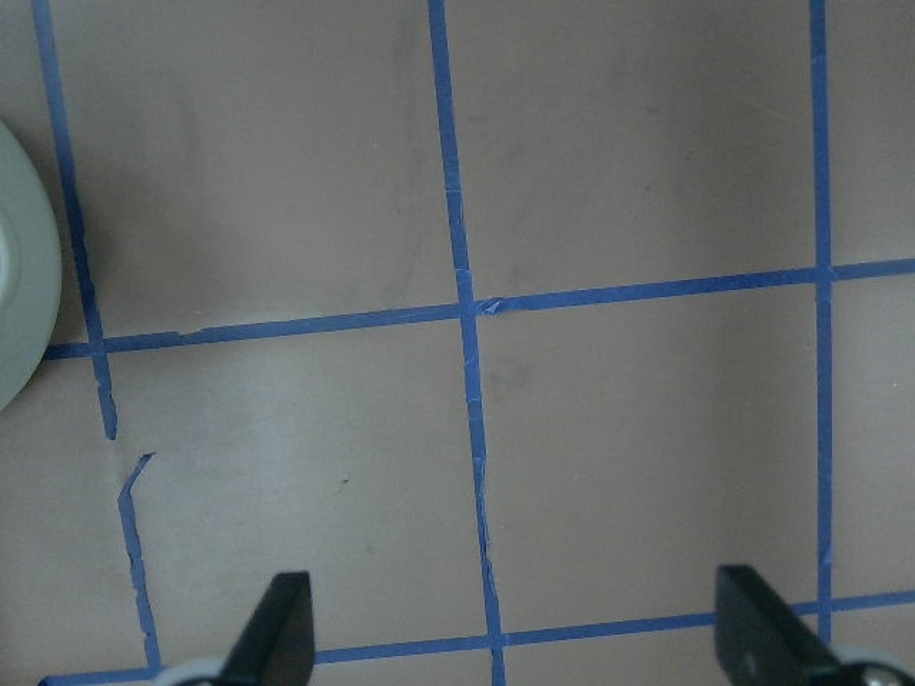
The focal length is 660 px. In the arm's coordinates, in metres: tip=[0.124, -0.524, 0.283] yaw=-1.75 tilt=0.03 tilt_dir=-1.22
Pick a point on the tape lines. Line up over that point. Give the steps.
Tape lines: pixel (476, 430)
Where the gripper would land: (473, 394)
Error right in the image ≈ 0.002 m
Error up in the image ≈ -0.025 m
Image right, in the arm's axes = (cos(yaw), sin(yaw)) = (cos(-1.75), sin(-1.75)) = (-0.178, -0.984)
Image up, in the arm's axes = (-sin(yaw), cos(yaw)) = (0.984, -0.178)
Move = error right × image right + error up × image up = 0.002 × (-0.178, -0.984) + (-0.025) × (0.984, -0.178) = (-0.025, 0.002) m
Target = tip + move = (0.124, -0.524) + (-0.025, 0.002) = (0.099, -0.522) m
Distance to move = √((-0.025)² + 0.002²) = 0.025 m
Lined up before the move (within 0.02 m)? 0.025 ≥ 0.02, so no
